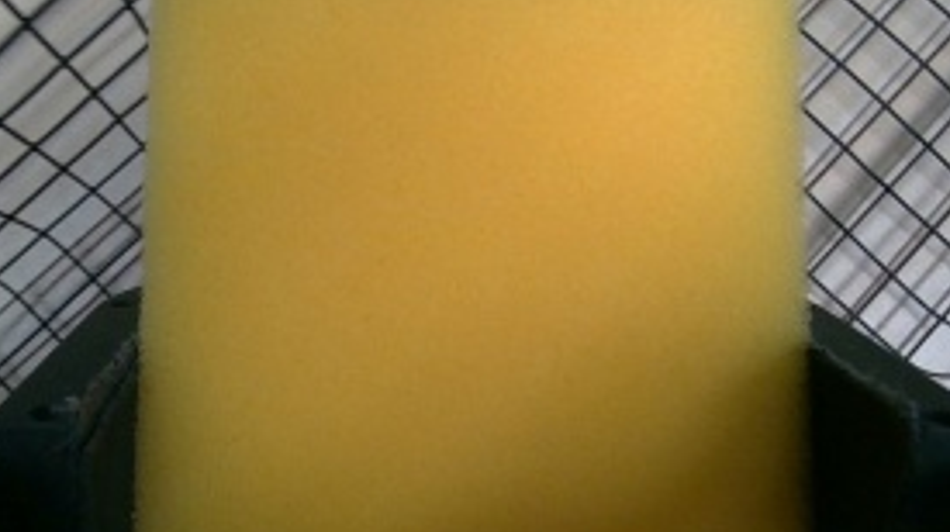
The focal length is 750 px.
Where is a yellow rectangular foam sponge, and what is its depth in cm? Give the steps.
Pixel: (471, 336)
Opposite edges: (146, 307), (803, 307)
Span in the image = 803 - 146 = 657 px
Real span: about 6.9 cm
Distance = focal length * real span / span in the image = 750 * 6.9 / 657 = 7.9 cm
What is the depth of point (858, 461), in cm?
7.2
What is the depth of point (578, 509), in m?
0.076
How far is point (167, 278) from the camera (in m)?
0.076
